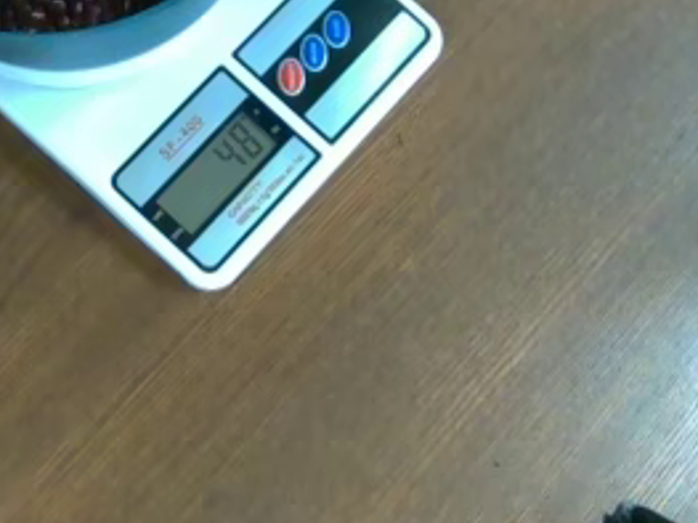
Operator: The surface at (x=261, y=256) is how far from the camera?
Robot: 35.6 cm
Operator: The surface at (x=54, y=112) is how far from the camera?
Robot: 33.3 cm
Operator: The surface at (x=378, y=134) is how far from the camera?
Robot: 37.6 cm
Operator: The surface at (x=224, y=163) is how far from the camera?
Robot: 34.4 cm
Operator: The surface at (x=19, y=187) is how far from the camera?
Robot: 34.7 cm
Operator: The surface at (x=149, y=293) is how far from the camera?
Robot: 34.6 cm
